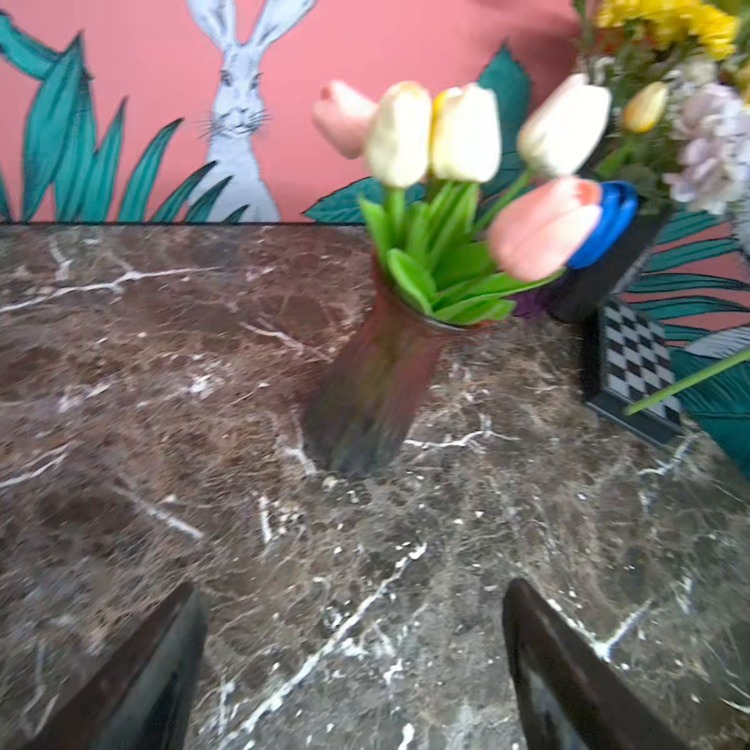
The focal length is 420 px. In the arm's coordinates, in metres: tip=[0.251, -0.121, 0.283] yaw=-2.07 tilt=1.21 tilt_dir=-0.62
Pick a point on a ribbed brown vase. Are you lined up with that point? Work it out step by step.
Ribbed brown vase: pixel (362, 410)
Going straight down, the gripper lands at: (229, 709)
Offset right in the image ≈ 0.066 m
Offset up in the image ≈ 0.177 m
Image right, in the arm's axes = (cos(yaw), sin(yaw)) = (cos(-2.07), sin(-2.07)) = (-0.479, -0.878)
Image up, in the arm's axes = (-sin(yaw), cos(yaw)) = (0.878, -0.479)
Move = offset right · image right + offset up · image up = 0.066 · (-0.479, -0.878) + 0.177 · (0.878, -0.479) = (0.124, -0.143) m
New position = tip + move = (0.251, -0.121) + (0.124, -0.143) = (0.375, -0.264) m
Distance to move = √(0.124² + (-0.143)²) = 0.189 m
Lined up (within 0.02 m)? 0.189 ≥ 0.02, so no
